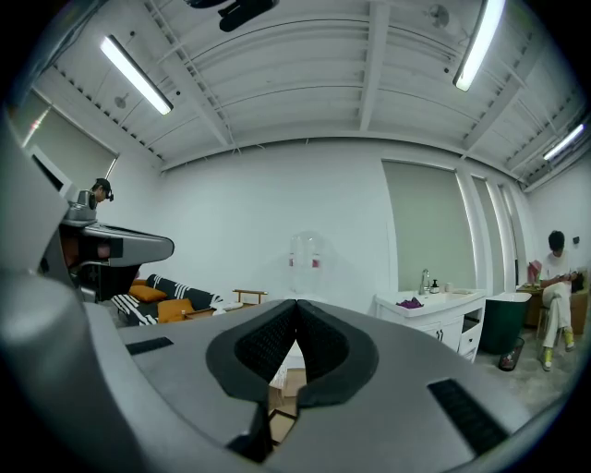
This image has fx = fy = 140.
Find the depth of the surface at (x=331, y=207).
Roughly 151cm.
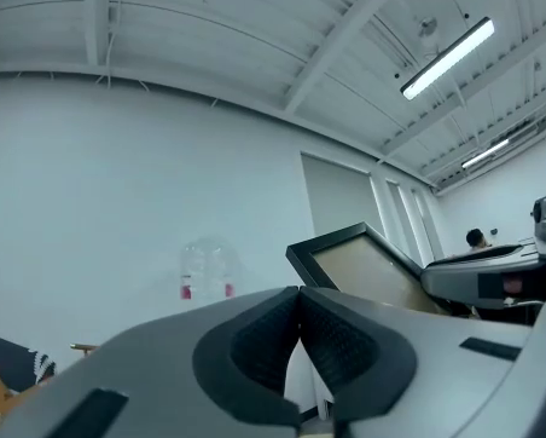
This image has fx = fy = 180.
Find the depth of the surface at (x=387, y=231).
Roughly 241cm.
